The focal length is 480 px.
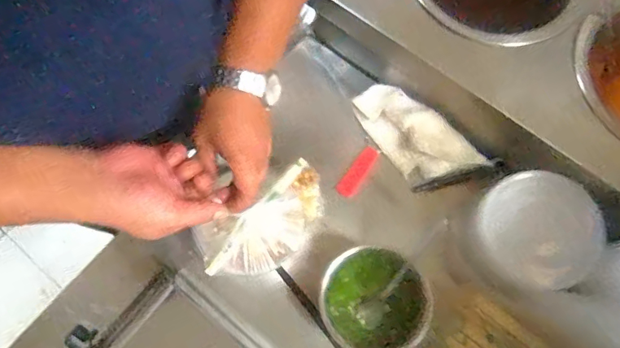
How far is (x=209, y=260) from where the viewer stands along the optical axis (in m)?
0.590

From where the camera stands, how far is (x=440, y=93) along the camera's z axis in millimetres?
658

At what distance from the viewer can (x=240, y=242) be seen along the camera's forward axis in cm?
58.5

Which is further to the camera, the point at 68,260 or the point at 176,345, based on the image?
the point at 68,260

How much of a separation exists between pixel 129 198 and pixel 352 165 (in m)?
0.373

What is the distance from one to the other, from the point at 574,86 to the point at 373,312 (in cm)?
38.2

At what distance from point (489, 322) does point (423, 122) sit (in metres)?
0.276

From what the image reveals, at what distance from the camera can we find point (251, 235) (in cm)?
58.3

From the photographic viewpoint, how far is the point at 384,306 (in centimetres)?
61.3

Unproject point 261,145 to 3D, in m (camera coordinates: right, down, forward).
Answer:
(-0.048, -0.028, 0.474)

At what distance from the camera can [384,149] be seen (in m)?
0.704

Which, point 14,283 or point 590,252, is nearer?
point 590,252

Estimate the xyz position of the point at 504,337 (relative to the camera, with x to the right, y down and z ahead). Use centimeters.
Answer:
(23.8, 20.0, 58.4)

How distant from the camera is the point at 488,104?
602 millimetres

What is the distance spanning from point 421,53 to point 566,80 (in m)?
0.184

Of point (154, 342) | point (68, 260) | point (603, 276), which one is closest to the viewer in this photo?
point (603, 276)

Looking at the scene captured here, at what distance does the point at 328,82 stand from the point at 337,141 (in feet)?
0.325

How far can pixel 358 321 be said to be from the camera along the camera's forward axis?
0.616m

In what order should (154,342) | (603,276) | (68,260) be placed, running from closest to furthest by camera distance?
(603,276) → (154,342) → (68,260)

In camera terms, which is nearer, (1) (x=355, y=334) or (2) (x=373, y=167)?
(1) (x=355, y=334)

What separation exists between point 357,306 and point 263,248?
0.151 metres

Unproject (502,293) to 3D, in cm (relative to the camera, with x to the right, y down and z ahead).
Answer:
(24.4, 15.1, 60.4)

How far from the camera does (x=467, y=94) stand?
0.617m
